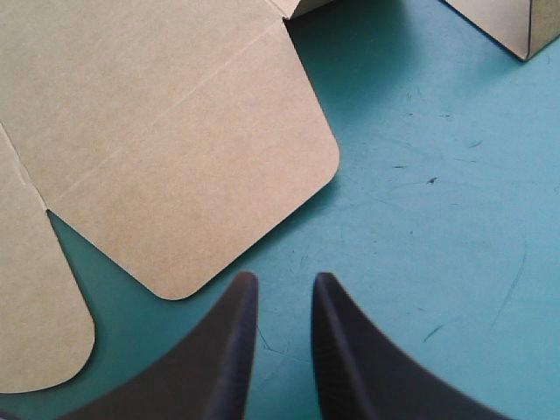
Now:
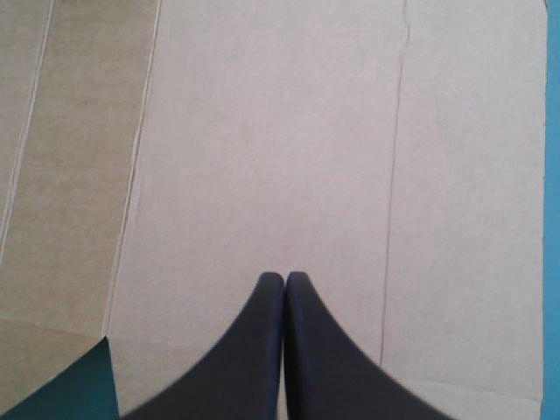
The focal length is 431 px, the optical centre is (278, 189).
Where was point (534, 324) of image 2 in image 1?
out of view
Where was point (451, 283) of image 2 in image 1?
out of view
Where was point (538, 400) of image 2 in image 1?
out of view
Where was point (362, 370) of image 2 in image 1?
on the gripper
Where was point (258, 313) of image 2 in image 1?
on the gripper
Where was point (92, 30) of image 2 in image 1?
out of view
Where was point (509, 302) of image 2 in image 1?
out of view
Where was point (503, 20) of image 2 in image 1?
out of view
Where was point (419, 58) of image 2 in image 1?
out of view
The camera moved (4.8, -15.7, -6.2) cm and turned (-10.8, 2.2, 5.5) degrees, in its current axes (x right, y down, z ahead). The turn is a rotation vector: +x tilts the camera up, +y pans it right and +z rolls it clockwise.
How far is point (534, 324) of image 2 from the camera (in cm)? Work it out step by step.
Match in image 1: out of view, so can't triangulate
Depth by eye ≈ 28.2 cm
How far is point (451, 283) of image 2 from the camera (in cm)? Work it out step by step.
Match in image 1: out of view, so can't triangulate
Depth by eye ≈ 29.1 cm
